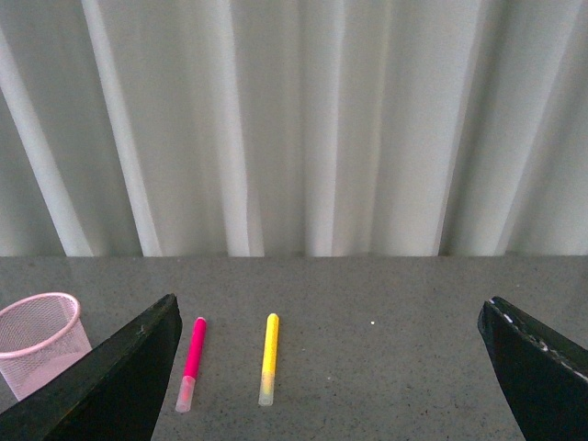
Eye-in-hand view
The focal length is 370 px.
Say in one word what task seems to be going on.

Tidying

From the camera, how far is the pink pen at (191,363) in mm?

428

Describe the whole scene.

A dark, speckled surface holds a pink cup at the left and two slim pen-like sticks, one pink and one yellow, lying near the middle. Pale grey curtains hang behind it. Two black gripper fingers reach in from the lower left and right.

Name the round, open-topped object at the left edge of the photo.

A pink cup

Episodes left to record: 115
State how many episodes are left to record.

115 episodes

